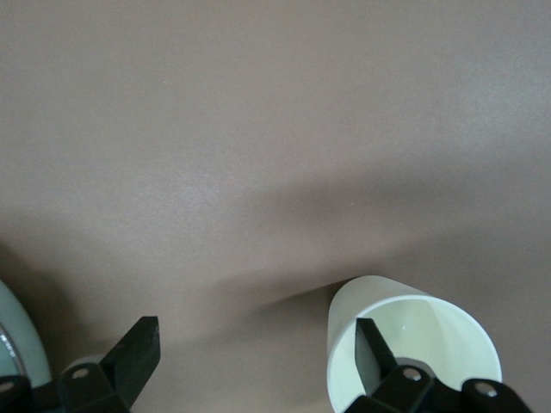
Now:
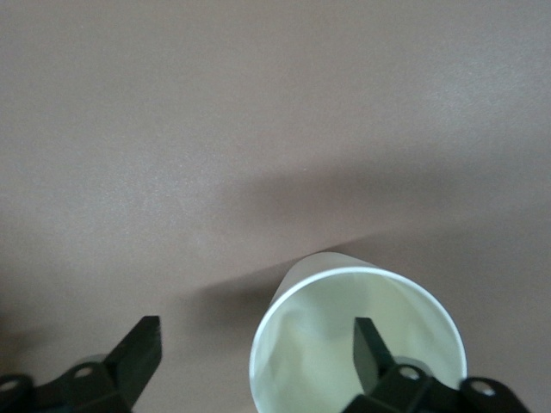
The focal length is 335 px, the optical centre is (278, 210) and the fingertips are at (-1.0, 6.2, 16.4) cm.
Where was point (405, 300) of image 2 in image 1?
[447, 319]
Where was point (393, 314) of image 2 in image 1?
[436, 330]
